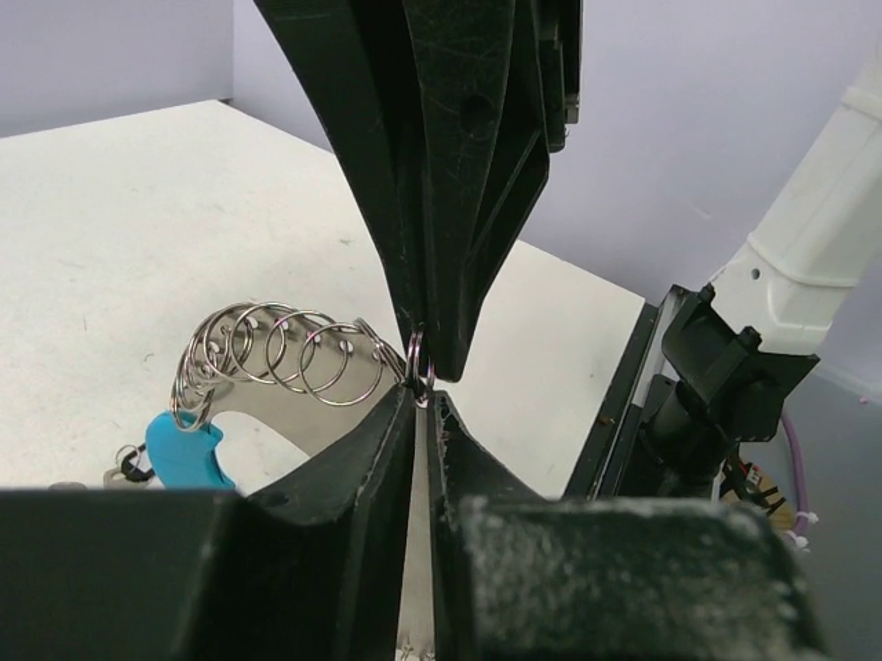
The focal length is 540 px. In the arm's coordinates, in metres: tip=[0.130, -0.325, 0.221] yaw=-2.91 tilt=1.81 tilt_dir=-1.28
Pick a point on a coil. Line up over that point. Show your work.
Coil: at (250, 343)
Spot straight below the gripper: (419, 398)
Offset right in the image: about -0.050 m
Offset up in the image: about 0.017 m
Image right, in the arm's axes = (cos(yaw), sin(yaw)) = (cos(-2.91), sin(-2.91)) = (-0.973, -0.230)
Image up, in the arm's axes = (-sin(yaw), cos(yaw)) = (0.230, -0.973)
Move = offset right * image right + offset up * image up = -0.050 * (-0.973, -0.230) + 0.017 * (0.230, -0.973) = (0.053, -0.005) m
New position = tip + move = (0.130, -0.325) + (0.053, -0.005) = (0.183, -0.330) m
Length of the move = sqrt(0.053^2 + (-0.005)^2) = 0.053 m
Lined up before moving (within 0.02 m)? 0.053 >= 0.02, so no
